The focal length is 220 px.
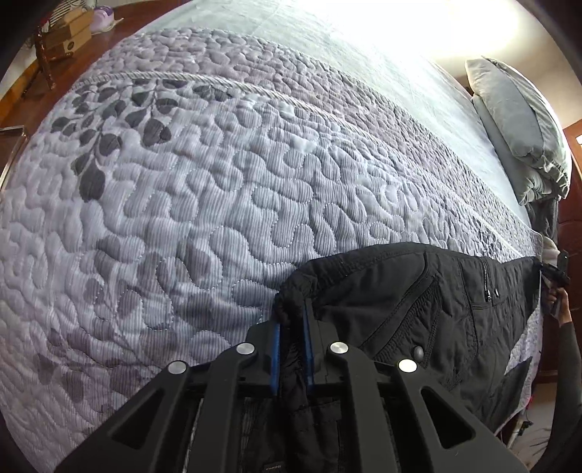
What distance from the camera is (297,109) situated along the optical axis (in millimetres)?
189

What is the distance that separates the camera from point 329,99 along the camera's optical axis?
0.219m

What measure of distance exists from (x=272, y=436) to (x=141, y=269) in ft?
0.412

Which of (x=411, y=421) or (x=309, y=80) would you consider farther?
(x=309, y=80)

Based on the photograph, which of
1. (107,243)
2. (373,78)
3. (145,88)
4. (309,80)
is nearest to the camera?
(107,243)

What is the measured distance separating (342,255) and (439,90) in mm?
813

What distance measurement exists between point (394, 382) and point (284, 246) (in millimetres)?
106

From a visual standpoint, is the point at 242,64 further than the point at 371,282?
Yes

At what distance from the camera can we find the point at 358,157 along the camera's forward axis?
0.200 m

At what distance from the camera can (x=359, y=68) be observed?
0.981ft

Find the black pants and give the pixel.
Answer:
[418,291]

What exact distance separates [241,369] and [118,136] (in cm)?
18.1

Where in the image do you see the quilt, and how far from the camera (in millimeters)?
(181, 181), 130 millimeters

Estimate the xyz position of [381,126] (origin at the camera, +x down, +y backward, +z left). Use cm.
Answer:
(-16.0, -24.7, -12.0)

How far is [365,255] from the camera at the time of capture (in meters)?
0.159

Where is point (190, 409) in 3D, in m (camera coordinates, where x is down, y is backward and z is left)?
(0.054, -0.054, 0.034)

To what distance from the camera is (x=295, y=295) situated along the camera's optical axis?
13.0 cm

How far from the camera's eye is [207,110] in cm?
15.2

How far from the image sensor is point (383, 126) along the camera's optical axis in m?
0.251
